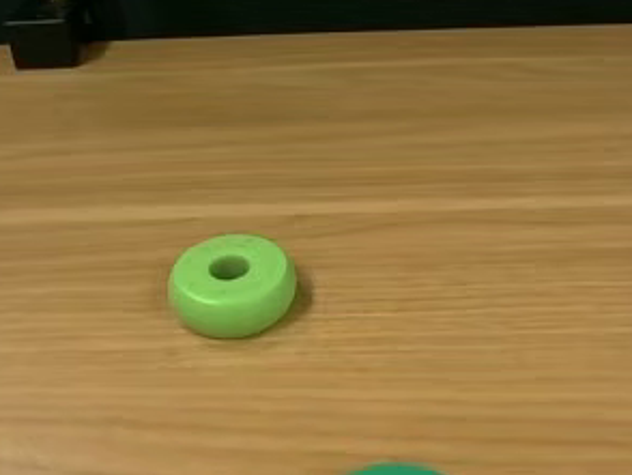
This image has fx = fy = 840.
Estimate the distance between the camera and the spot at pixel (306, 65). Round it.
=> 56 cm
Give me the depth of the spot at pixel (377, 99). Round it.
=> 51 cm
What's the distance from my viewpoint to the spot at pixel (224, 258)? Round it.
=> 36 cm
